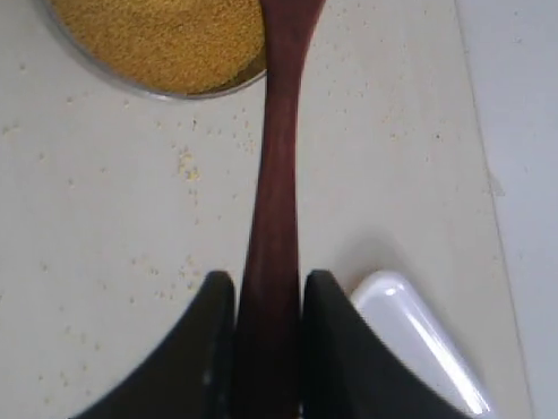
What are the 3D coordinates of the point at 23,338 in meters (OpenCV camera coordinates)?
(-0.125, 0.063, 0.280)

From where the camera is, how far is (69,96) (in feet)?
0.933

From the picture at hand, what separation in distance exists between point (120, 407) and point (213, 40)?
0.771ft

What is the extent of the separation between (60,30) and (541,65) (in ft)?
1.053

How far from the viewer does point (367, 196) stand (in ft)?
1.293

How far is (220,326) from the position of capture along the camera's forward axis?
0.304 ft

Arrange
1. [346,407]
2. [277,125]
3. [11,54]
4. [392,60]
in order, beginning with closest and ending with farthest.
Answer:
[346,407] → [277,125] → [11,54] → [392,60]

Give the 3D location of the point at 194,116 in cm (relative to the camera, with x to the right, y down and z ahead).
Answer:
(-5.0, -5.4, 32.1)

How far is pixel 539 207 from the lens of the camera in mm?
430

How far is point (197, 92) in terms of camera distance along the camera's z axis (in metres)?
0.270

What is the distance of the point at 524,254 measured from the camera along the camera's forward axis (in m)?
0.458

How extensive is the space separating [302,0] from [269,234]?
1.91 inches

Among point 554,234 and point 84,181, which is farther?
point 554,234

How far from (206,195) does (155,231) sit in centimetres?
3.7

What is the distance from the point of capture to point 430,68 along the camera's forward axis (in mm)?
422

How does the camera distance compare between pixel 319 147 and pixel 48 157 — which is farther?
pixel 319 147

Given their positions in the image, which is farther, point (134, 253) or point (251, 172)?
point (251, 172)

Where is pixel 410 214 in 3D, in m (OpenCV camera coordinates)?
(0.097, 0.004, 0.418)

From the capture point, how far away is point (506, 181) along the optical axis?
448mm

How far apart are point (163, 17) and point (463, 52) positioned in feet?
0.886

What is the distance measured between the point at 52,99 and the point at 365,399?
0.254 m

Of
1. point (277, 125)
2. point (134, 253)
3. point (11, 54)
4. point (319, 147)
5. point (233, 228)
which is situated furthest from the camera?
point (319, 147)

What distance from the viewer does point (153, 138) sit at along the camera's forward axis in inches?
12.18
